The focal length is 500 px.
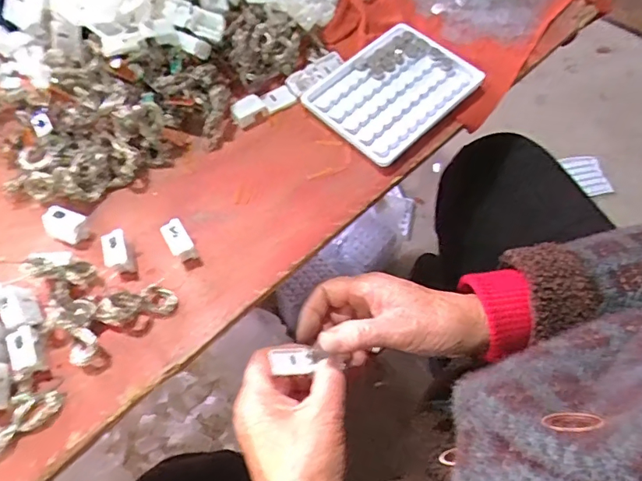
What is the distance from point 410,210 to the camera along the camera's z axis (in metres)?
1.005

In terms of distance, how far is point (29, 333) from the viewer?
31.6 centimetres

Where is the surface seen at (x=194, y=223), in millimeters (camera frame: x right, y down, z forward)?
(-94, -12, 371)

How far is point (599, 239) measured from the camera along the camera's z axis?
39.3 centimetres

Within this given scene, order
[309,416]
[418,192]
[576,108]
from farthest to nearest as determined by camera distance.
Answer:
[576,108] → [418,192] → [309,416]

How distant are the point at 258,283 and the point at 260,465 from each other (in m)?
0.119

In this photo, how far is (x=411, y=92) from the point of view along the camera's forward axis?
1.397 ft

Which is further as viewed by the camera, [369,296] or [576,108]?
[576,108]

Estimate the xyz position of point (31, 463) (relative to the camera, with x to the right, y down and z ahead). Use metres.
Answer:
(-0.172, 0.133, 0.298)

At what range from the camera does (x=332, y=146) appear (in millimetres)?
406

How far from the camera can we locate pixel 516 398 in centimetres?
22.2

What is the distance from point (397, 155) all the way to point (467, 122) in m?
0.077

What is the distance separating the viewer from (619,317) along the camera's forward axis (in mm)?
281

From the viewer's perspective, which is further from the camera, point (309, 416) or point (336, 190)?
point (336, 190)

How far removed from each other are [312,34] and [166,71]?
136 millimetres

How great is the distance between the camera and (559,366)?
0.250 metres

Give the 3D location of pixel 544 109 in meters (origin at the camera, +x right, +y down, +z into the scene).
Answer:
(0.493, -0.290, 1.109)

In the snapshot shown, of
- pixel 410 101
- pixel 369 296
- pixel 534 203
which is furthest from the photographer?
pixel 534 203

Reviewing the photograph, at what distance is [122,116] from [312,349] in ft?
0.724

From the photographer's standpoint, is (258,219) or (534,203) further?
(534,203)

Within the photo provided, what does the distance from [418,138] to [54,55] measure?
0.989 ft

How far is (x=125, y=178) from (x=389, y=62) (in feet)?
0.789

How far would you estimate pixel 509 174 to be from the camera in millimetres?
468
